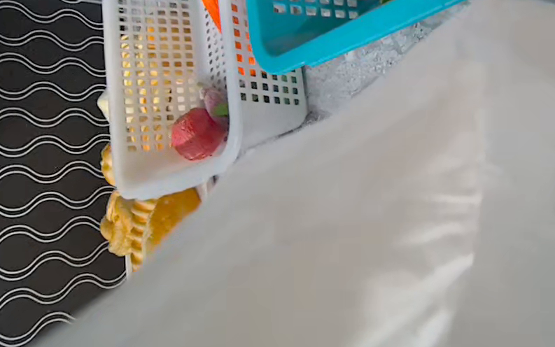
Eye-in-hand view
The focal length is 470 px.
Query: Give the 3D distance separating the point at (215, 113) and the point at (7, 187). Tell me briefly.
Result: ~41.2 cm
Query: Would the point at (68, 60) be more than 61 cm from the camera in this shot?
Result: yes
Query: Am I right that the point at (7, 187) is closer to the camera than the point at (215, 113), or not?
Result: no
Query: In this picture, how far from the camera is the point at (272, 68)? Tell me briefly.
Result: Somewhere near 34.3 cm.
Query: Tell me how far into the scene the point at (36, 238) sits, measured from the camera. Tell me briefly.
Result: 82.8 cm, roughly.
Query: What's the depth to the point at (401, 334)? Tell me briefly.
Result: Maybe 9.8 cm.
Query: At what distance from the camera does the point at (31, 220) appear? Tell me briefly.
Result: The point at (31, 220) sits about 82.6 cm away.
